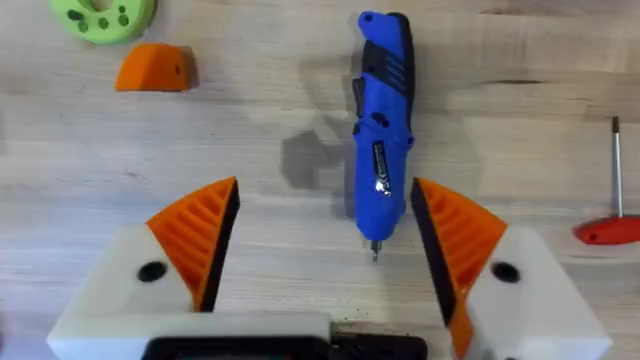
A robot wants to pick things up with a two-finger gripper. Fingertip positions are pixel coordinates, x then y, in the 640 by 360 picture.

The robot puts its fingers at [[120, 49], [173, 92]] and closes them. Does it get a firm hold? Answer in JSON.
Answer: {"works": true}

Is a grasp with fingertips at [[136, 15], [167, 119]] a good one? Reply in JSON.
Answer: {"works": true}

